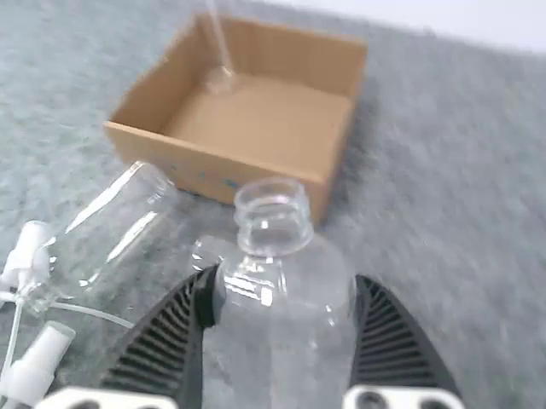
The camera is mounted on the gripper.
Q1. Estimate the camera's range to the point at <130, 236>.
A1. 10.6 in

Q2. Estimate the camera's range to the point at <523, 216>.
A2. 11.2 in

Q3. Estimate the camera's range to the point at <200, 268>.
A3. 10.1 in

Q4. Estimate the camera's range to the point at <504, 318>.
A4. 9.4 in

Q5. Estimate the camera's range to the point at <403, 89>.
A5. 14.6 in

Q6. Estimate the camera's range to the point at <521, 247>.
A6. 10.5 in

